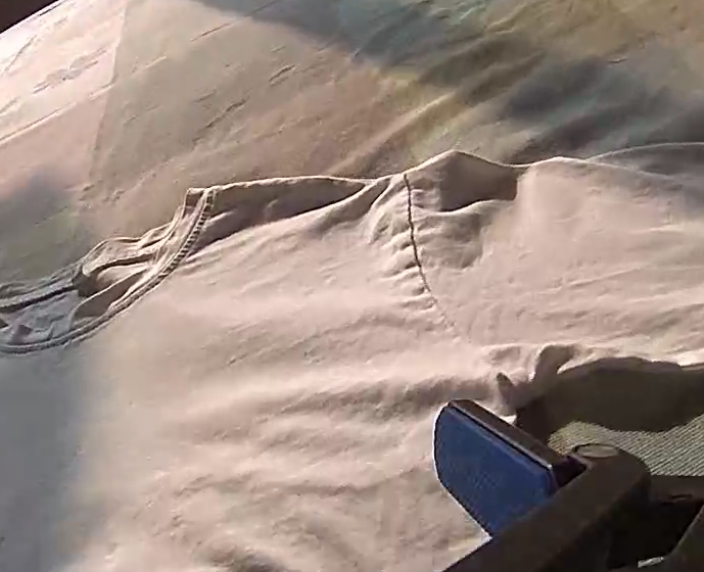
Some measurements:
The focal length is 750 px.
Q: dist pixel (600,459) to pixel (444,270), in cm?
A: 25.9 centimetres
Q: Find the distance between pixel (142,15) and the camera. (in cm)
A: 94.4 centimetres
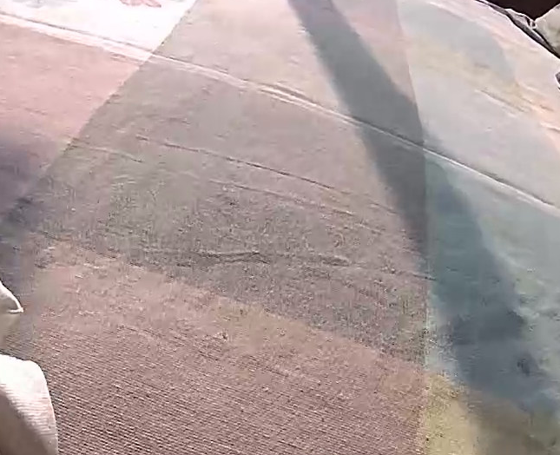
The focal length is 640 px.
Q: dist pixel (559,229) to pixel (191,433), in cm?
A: 38.5 centimetres
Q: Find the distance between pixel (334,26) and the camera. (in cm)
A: 72.6 centimetres
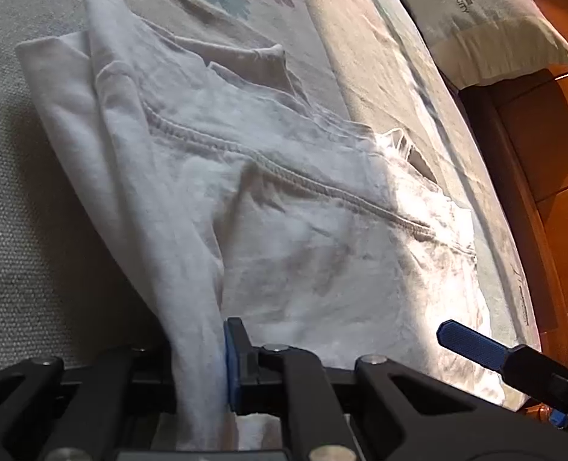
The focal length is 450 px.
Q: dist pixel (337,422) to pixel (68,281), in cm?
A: 8.3 centimetres
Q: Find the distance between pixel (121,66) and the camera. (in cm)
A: 13.0 centimetres
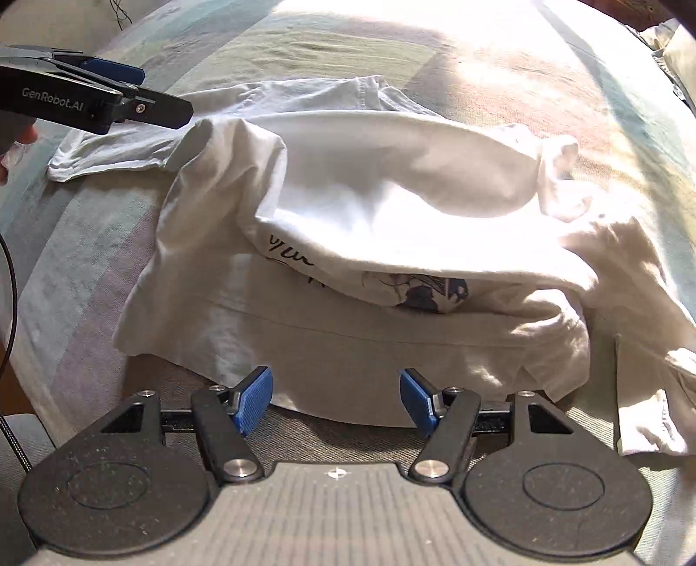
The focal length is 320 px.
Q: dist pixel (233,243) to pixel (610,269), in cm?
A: 27.1 centimetres
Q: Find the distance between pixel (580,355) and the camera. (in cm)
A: 16.1 centimetres
